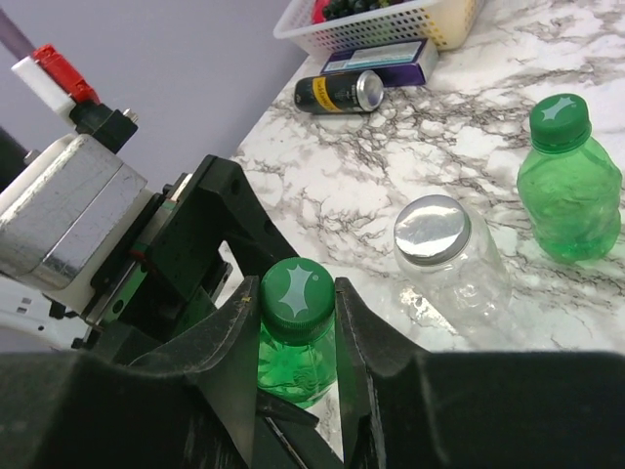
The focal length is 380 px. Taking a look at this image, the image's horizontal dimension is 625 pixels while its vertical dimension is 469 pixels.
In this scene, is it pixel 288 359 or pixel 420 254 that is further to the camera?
pixel 420 254

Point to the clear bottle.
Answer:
(460, 269)

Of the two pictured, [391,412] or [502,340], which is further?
[502,340]

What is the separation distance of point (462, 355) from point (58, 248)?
0.343ft

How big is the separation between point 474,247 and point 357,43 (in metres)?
0.451

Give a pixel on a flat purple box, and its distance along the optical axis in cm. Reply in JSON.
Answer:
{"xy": [386, 61], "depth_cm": 54.5}

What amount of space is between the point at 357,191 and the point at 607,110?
0.277 metres

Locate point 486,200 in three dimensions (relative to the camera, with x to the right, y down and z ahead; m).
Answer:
(0.179, -0.037, 0.399)

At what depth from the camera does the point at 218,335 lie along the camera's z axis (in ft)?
0.294

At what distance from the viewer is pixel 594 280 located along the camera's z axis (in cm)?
31.0

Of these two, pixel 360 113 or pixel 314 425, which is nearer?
pixel 314 425

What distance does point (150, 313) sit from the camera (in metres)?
0.183

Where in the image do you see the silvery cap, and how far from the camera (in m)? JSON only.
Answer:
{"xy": [432, 230], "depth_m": 0.268}

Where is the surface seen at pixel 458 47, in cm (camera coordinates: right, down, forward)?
(20.0, -26.4, 53.1)

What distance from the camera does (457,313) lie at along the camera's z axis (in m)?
0.325

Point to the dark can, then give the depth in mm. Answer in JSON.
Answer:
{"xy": [340, 92], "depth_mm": 556}

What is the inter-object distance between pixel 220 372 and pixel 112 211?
0.066 meters

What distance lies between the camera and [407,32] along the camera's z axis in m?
0.522

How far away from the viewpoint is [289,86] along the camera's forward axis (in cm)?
75.6

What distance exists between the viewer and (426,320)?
373 millimetres

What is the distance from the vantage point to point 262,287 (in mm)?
134
